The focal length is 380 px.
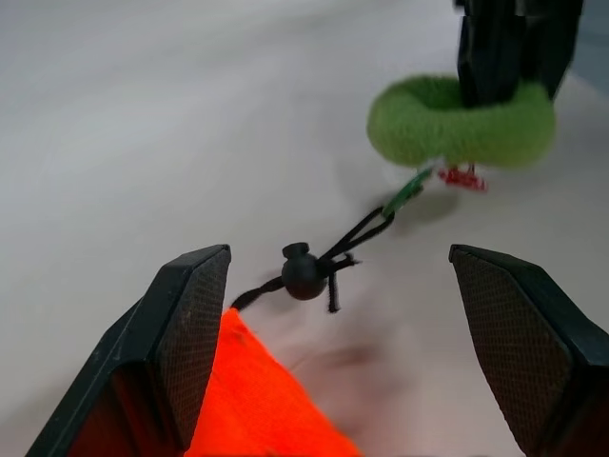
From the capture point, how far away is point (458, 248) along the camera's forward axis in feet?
0.351

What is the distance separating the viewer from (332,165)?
0.200 meters

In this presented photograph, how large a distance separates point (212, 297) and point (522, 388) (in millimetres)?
66

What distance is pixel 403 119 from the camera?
14.1 cm

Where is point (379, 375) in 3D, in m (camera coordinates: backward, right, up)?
(-0.135, 0.027, -0.053)

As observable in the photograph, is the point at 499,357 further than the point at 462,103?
No

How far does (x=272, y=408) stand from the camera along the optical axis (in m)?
0.119

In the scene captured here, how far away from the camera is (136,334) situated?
6.2 cm

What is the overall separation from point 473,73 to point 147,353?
0.139m

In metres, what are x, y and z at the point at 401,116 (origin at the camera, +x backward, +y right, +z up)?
(-0.144, 0.037, 0.044)

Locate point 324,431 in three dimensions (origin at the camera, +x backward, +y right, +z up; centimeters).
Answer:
(-11.6, 0.6, -6.3)

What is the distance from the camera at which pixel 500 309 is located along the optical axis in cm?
7.8

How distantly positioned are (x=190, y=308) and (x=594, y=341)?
0.070 m

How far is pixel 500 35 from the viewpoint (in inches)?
5.10

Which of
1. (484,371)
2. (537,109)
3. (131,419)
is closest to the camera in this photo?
(131,419)

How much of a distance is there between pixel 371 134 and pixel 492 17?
5.8cm

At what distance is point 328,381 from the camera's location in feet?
0.451

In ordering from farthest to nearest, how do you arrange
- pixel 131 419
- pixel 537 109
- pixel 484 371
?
1. pixel 537 109
2. pixel 484 371
3. pixel 131 419

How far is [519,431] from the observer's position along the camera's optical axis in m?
0.071

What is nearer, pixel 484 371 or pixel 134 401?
pixel 134 401

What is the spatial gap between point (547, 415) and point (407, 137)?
0.100 m

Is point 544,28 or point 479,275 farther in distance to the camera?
point 544,28
